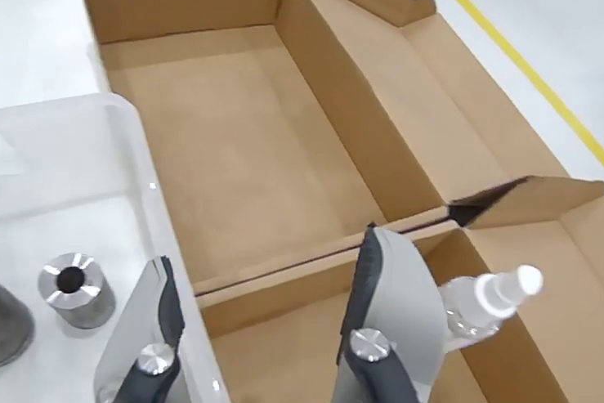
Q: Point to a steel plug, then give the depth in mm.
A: <78, 291>, 248 mm
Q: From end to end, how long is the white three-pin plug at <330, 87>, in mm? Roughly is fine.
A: White three-pin plug not visible
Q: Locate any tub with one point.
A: <141, 145>
